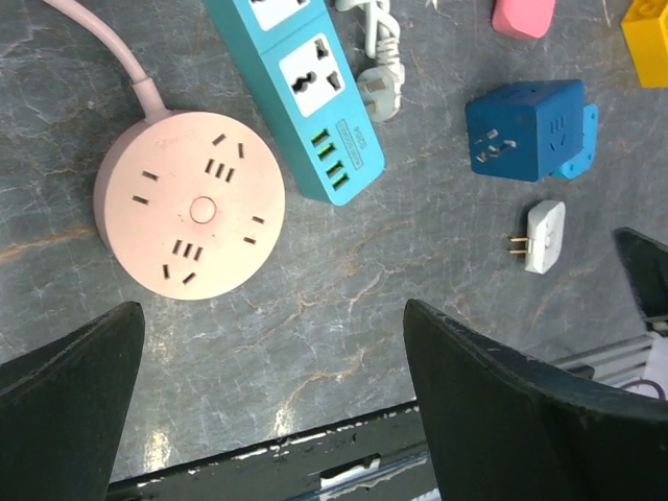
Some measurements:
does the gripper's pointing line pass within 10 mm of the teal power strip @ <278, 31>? Nope
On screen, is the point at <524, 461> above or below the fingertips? The point at <524, 461> appears below the fingertips in the 2D image.
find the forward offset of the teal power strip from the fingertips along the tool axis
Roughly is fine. Approx. 153 mm.
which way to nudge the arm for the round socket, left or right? Should be left.
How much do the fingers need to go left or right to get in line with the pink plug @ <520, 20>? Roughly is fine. Close to 189 mm right.
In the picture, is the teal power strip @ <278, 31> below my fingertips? Nope.
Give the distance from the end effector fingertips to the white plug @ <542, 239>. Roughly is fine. About 377 mm straight-line.
